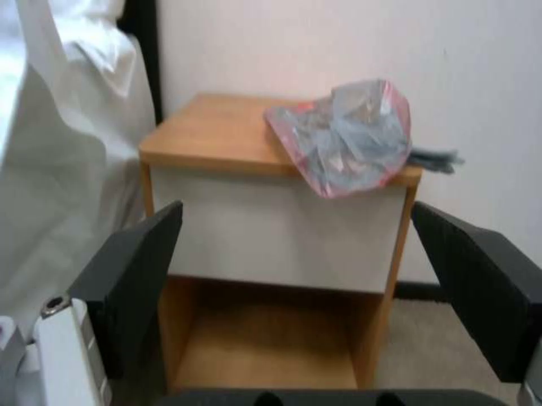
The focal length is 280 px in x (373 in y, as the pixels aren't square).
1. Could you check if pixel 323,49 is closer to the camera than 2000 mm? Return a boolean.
True
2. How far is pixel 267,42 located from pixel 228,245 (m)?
0.388 m
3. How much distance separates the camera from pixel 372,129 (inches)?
15.0 in
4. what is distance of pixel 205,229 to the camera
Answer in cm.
41.2 cm
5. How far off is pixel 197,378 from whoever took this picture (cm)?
56.6 cm
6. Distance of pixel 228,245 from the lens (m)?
0.418 m
